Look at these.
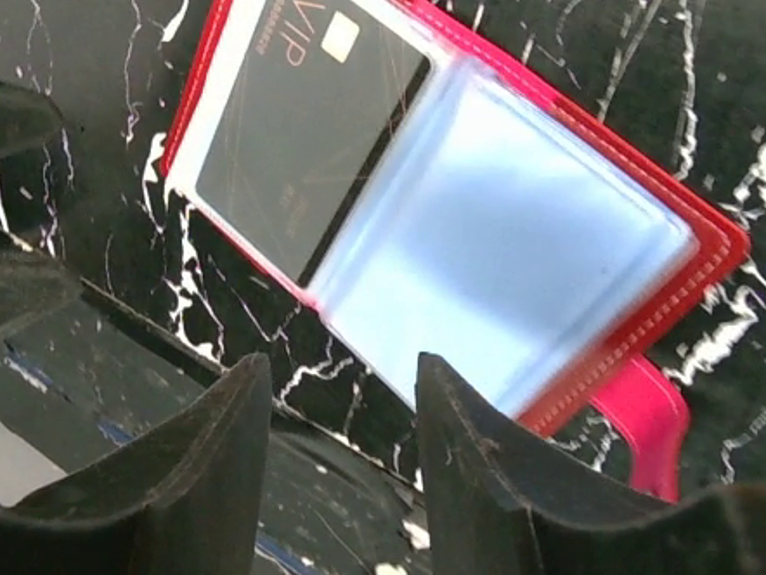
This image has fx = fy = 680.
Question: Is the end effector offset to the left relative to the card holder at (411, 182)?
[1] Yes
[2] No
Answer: 1

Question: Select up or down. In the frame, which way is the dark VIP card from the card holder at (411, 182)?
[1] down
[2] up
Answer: 2

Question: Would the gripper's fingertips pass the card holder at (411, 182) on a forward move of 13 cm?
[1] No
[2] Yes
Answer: 2

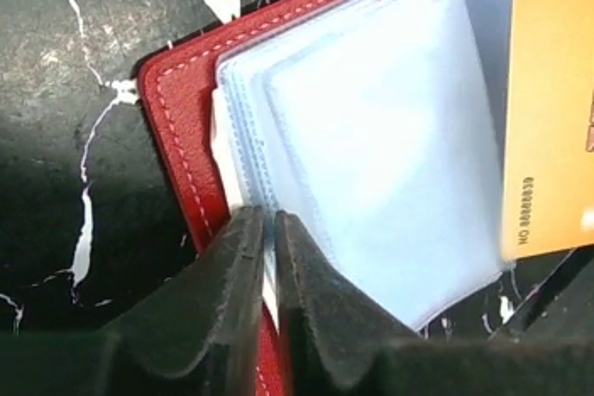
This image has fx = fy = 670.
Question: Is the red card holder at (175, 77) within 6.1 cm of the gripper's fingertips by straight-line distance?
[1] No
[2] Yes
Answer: 2

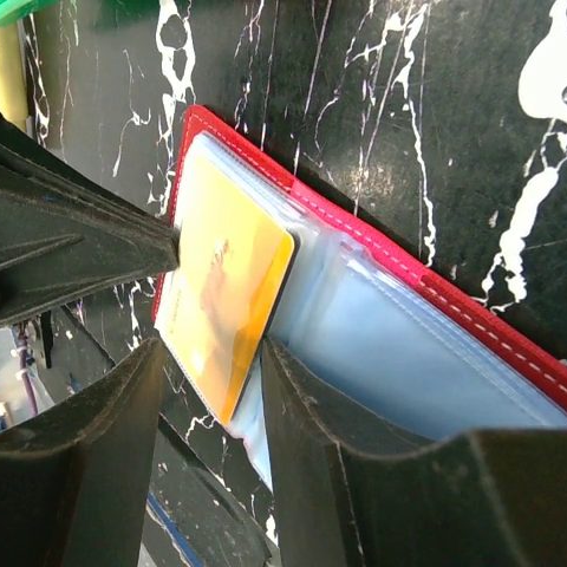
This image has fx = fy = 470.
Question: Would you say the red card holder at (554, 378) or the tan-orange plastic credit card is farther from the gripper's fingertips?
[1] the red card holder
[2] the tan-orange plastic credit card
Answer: 1

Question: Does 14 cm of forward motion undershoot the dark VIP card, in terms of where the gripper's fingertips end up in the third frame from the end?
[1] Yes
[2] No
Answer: 2

